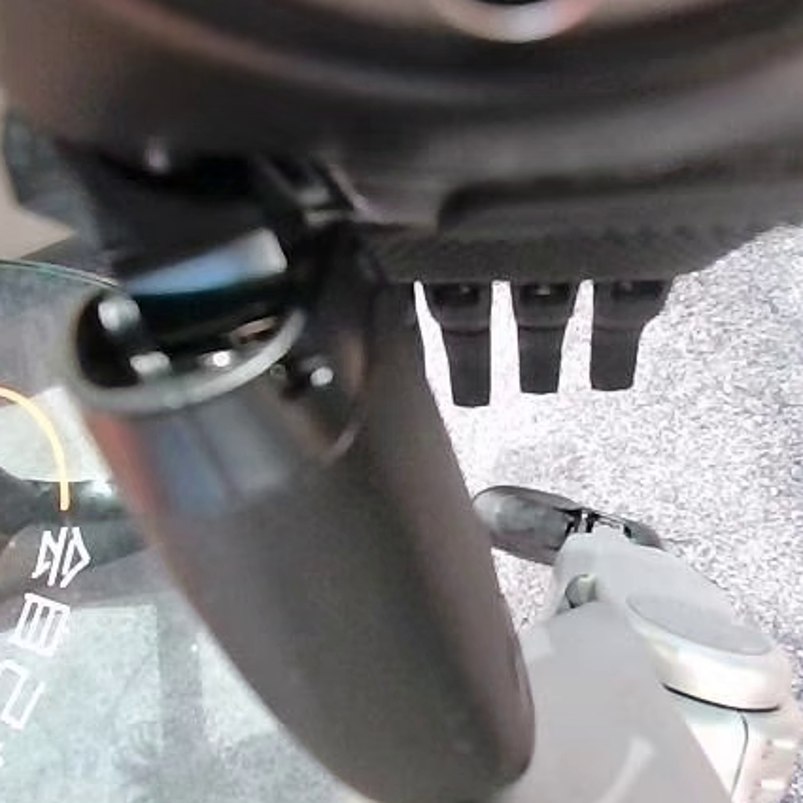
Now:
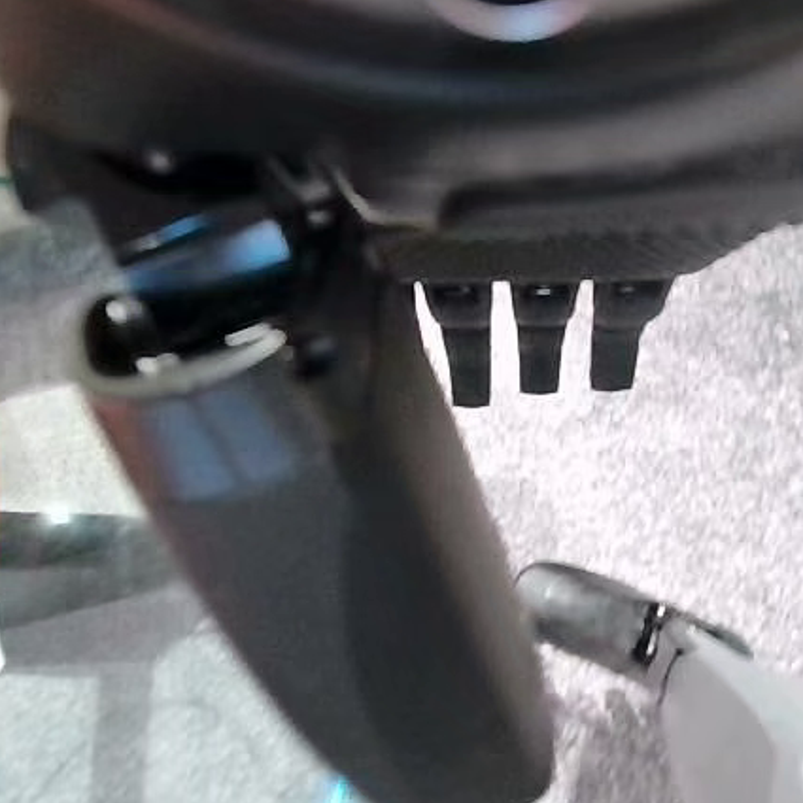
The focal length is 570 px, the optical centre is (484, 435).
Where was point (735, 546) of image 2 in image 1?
[652, 459]
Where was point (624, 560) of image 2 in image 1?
[561, 478]
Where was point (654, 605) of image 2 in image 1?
[578, 512]
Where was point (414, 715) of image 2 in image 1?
on the gripper
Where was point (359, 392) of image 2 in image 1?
on the gripper
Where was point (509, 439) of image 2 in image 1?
hidden
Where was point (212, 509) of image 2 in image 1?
on the gripper
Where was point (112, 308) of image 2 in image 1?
on the gripper
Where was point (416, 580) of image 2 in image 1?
on the gripper
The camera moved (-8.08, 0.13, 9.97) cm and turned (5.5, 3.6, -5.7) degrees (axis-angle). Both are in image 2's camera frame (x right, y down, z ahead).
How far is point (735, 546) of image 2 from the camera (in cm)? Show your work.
Match in image 1: (652, 459)
Lens distortion: small
Without the rotation = (652, 459) rotated by (-5.5, -3.6, 5.7) degrees = (609, 528)
Shift in x = 609 − 735 = -126 px
Pixels from centre = 609 − 484 = 125 px
Depth = (focal length × move right − pixels from centre × move ahead) / shift = (570 × (-8.08) − 125 × 9.97) / (-126) = (-4605.6 − 1246.25) / (-126) = -5851.85 / (-126) = 46.4 cm
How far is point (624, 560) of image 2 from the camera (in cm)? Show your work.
Match in image 1: (561, 478)
Lens distortion: small
Without the rotation = (561, 478) rotated by (-5.5, -3.6, 5.7) degrees = (518, 539)
Shift in x = 518 − 624 = -106 px
Pixels from centre = 518 − 484 = 34 px
Depth = (focal length × move right − pixels from centre × move ahead) / shift = (570 × (-8.08) − 34 × 9.97) / (-106) = (-4605.6 − 338.98) / (-106) = -4944.58 / (-106) = 46.6 cm
